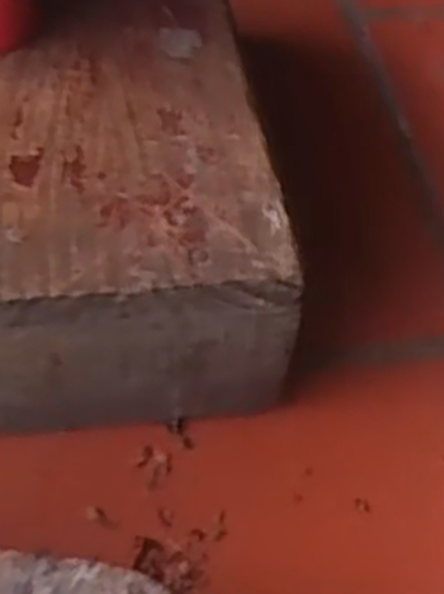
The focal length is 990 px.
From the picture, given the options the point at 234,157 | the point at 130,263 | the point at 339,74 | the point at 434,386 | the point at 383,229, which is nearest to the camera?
the point at 130,263

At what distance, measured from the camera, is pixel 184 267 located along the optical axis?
0.31m

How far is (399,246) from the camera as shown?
16.96 inches

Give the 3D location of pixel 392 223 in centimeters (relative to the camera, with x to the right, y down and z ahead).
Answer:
(7.4, -3.2, 43.7)

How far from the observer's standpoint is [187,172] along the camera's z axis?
0.33 m

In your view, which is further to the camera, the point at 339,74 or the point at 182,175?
the point at 339,74

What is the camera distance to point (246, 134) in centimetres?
34.5

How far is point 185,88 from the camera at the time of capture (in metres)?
0.36

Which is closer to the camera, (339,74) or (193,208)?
(193,208)

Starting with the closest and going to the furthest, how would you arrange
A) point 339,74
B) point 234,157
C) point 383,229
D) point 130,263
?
point 130,263, point 234,157, point 383,229, point 339,74

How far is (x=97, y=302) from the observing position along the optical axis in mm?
302

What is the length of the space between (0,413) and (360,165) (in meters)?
0.21

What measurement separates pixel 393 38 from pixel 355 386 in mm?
230

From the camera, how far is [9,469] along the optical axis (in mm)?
344

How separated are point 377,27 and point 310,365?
234mm

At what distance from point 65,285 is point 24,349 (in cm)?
3.1

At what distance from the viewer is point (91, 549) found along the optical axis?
1.080 feet

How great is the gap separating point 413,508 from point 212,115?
0.15m

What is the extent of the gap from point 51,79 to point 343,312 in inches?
5.77

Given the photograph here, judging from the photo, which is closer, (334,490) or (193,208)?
(193,208)

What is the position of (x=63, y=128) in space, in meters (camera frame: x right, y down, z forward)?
(-0.055, -0.059, 0.341)

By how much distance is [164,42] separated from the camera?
0.38 metres

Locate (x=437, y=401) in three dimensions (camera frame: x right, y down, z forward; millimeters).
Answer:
(80, 38, 380)
